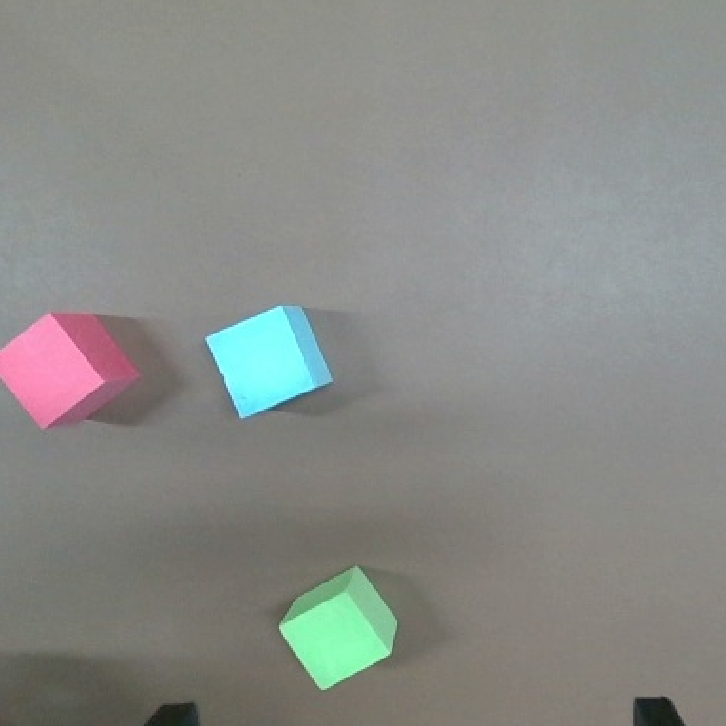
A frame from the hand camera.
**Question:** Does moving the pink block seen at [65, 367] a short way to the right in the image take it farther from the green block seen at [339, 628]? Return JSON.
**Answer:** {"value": "no"}

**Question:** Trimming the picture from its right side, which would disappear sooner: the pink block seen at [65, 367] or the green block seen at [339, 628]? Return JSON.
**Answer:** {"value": "the green block"}

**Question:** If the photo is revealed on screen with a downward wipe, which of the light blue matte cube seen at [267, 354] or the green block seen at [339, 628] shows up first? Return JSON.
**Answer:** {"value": "the light blue matte cube"}

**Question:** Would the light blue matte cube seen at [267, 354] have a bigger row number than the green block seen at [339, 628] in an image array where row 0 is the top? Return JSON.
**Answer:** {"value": "no"}

